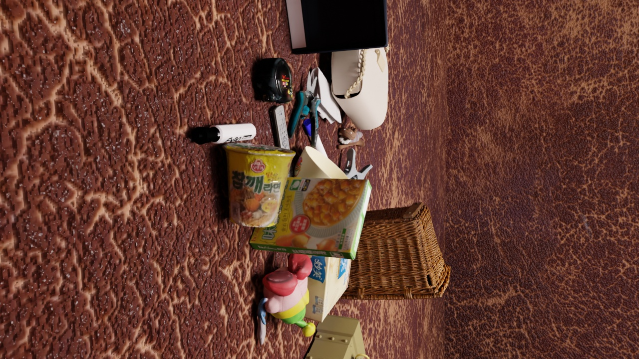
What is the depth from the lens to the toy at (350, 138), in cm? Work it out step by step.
Edges: (337, 138), (364, 139)
Physical size across the line of sight ~ 6.1 cm
Size in the image = sqrt((364 - 337)**2 + (139 - 138)**2) = 27 px
Focal length ~ 460 px
Depth = focal length * physical size / size in the image = 460 * 6.1 / 27 = 103.9 cm
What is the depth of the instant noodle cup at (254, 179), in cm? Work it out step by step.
Edges: (259, 144), (259, 227)
Physical size across the line of sight ~ 11.6 cm
Size in the image = 227 - 144 = 83 px
Depth = focal length * physical size / size in the image = 460 * 11.6 / 83 = 64.3 cm
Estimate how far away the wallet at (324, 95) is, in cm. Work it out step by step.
Edges: (313, 68), (340, 123)
Physical size across the line of sight ~ 12.5 cm
Size in the image = sqrt((340 - 313)**2 + (123 - 68)**2) = 61 px
Depth = focal length * physical size / size in the image = 460 * 12.5 / 61 = 94.3 cm
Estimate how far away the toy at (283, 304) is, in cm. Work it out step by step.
Edges: (300, 254), (305, 336)
Physical size across the line of sight ~ 13.6 cm
Size in the image = sqrt((305 - 300)**2 + (336 - 254)**2) = 82 px
Depth = focal length * physical size / size in the image = 460 * 13.6 / 82 = 76.3 cm
